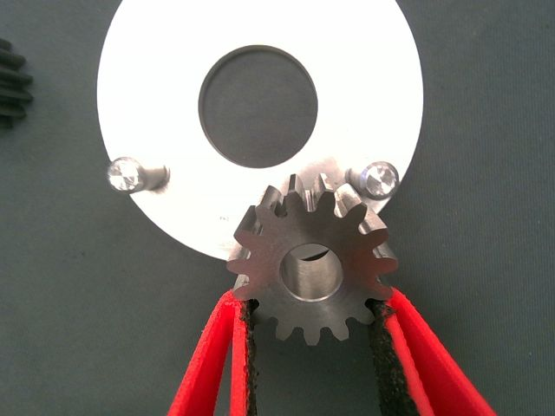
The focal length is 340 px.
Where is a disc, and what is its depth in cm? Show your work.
Location: (259, 52)
Endpoints: (101, 129), (419, 129)
Size in pixels = 419 − 101 = 318 px
True size ≈ 13.5 cm
Depth = focal length × true size ÷ size in pixels = 340 × 13.5 ÷ 318 = 14.4 cm
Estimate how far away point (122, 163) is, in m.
0.12
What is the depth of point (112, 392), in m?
0.17
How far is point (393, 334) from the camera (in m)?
0.07
